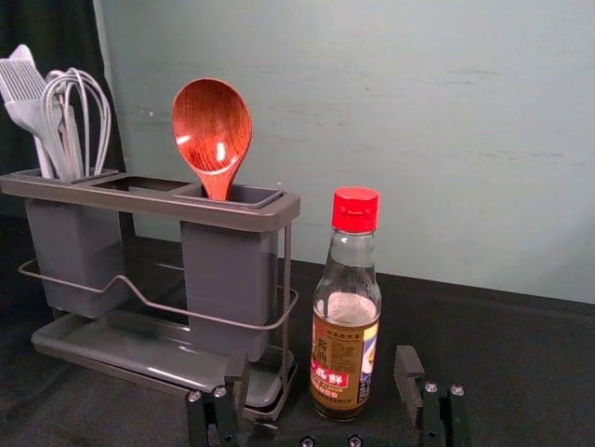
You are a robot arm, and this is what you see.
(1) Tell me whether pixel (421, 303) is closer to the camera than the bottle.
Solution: no
